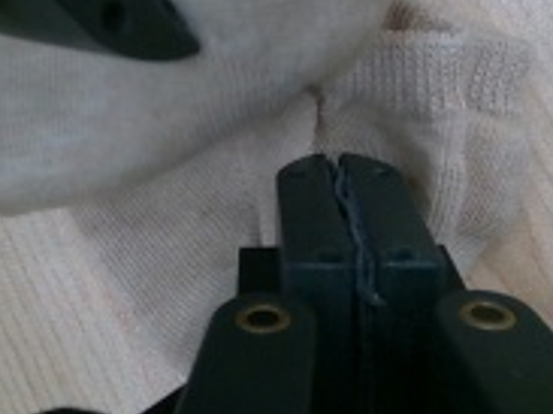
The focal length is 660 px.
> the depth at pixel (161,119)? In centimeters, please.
Its depth is about 8.4 centimeters.
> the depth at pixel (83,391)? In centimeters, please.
Its depth is about 12.1 centimeters.
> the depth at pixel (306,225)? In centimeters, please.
Its depth is about 7.2 centimeters.
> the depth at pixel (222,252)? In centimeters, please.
Its depth is about 11.0 centimeters.
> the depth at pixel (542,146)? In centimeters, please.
Its depth is about 11.1 centimeters.
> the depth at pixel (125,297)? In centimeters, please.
Its depth is about 12.2 centimeters.
